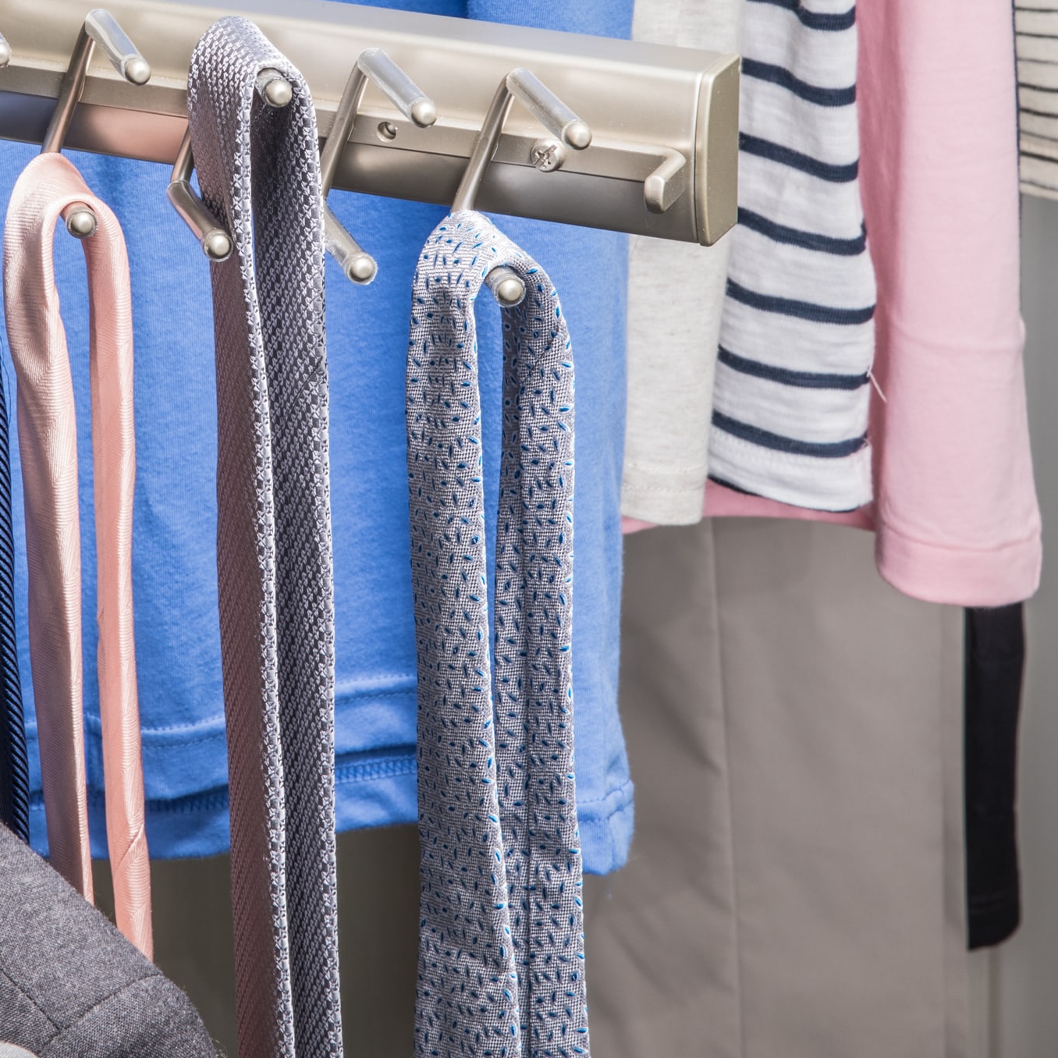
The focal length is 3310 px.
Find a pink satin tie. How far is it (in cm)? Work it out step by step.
Location: (64, 530)
Opposite edges: (50, 157), (148, 951)
Apparent size = √((148 - 50)² + (951 - 157)²) = 800 px
True size ≈ 19.8 cm
Distance = focal length · true size / apparent size = 3310 · 19.8 / 800 = 81.9 cm
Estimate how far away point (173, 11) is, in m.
0.847
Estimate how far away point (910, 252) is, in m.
1.121
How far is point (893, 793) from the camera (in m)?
1.415
